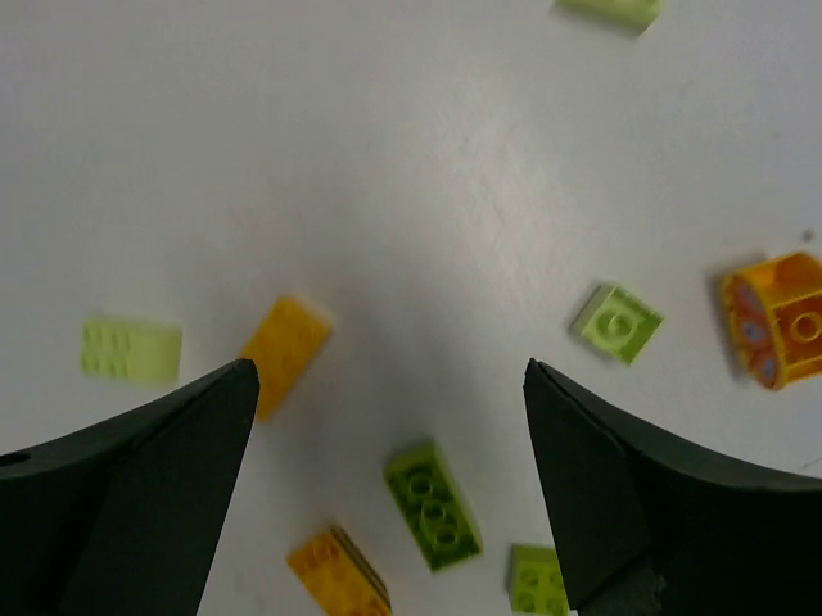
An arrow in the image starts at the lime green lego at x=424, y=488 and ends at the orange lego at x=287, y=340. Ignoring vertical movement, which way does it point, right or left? left
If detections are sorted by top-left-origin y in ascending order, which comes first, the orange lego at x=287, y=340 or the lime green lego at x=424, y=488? the orange lego
